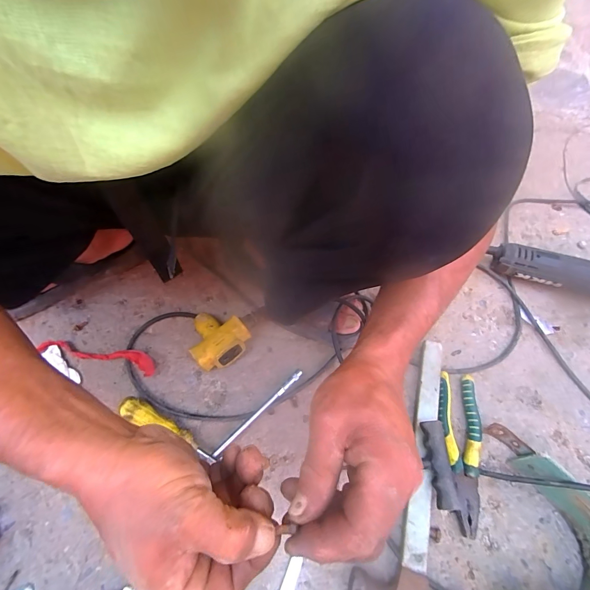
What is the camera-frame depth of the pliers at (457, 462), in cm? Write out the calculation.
Edges: (446, 371), (475, 536)
Actual size parallel to the image plane: about 22.4 cm
Size in pixels = sqrt((475 - 446)^2 + (536 - 371)^2) = 168 px
Focal length: about 320 px
Depth = focal length * actual size / size in pixels = 320 * 22.4 / 168 = 42.7 cm
